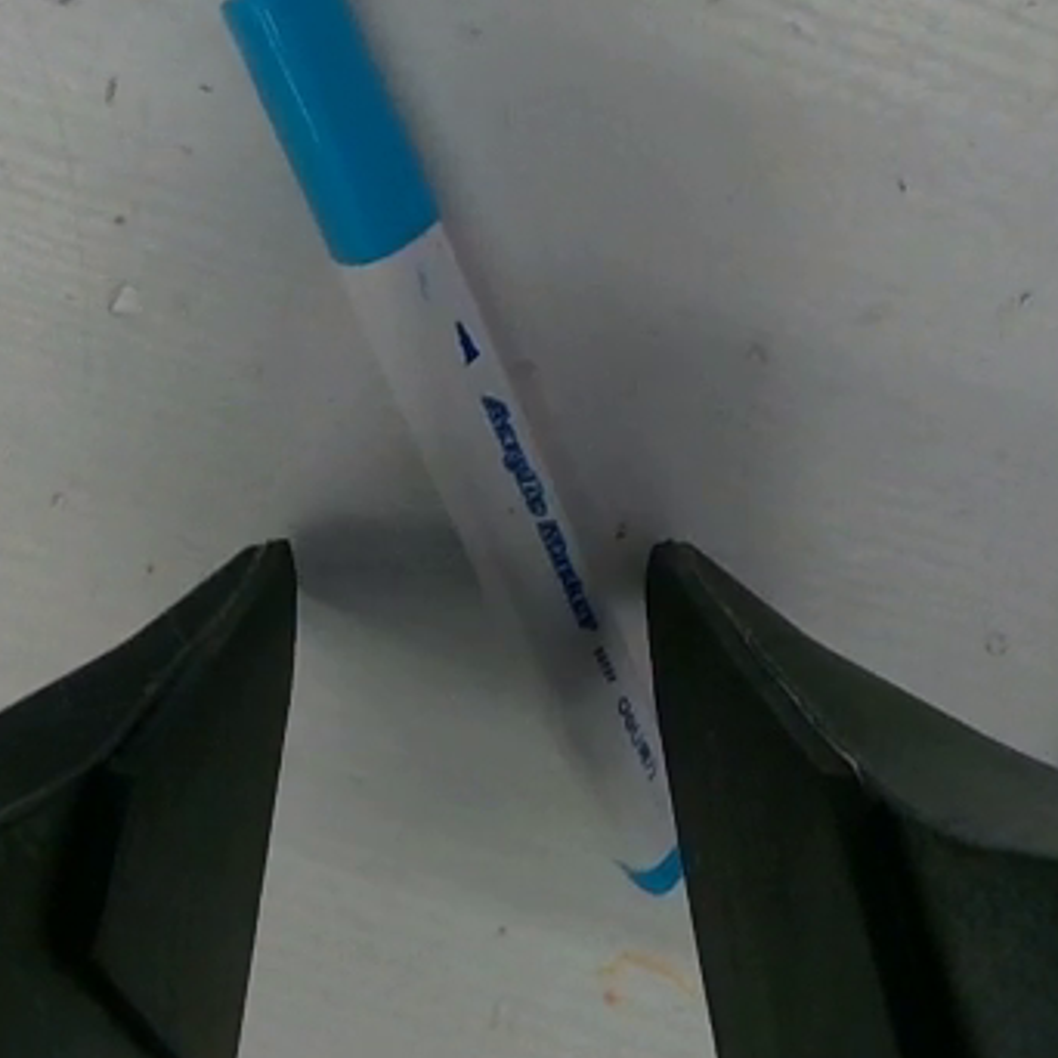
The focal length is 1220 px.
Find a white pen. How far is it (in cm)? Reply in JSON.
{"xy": [518, 502], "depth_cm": 14.2}
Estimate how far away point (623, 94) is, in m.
0.130
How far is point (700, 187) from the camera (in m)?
0.133
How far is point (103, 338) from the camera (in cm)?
14.4
